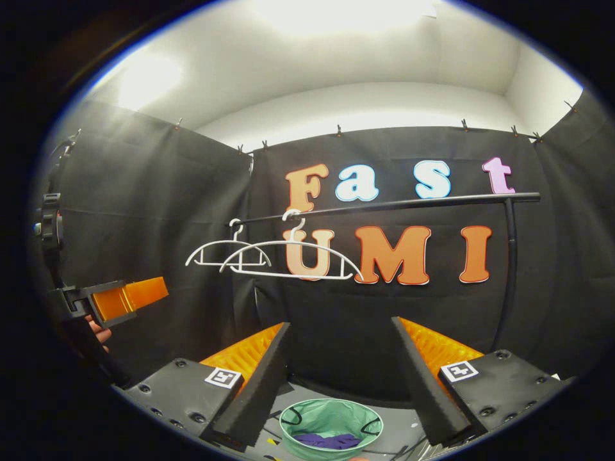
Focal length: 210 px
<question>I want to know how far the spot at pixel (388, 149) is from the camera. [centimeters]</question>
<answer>105.1 cm, roughly.</answer>
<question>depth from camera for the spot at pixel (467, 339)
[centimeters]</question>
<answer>The camera is 67.8 cm from the spot at pixel (467, 339).</answer>
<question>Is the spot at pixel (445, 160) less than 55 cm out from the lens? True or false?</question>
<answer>false</answer>
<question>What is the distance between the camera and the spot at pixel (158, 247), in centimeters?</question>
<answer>I'd estimate 82.9 cm.</answer>
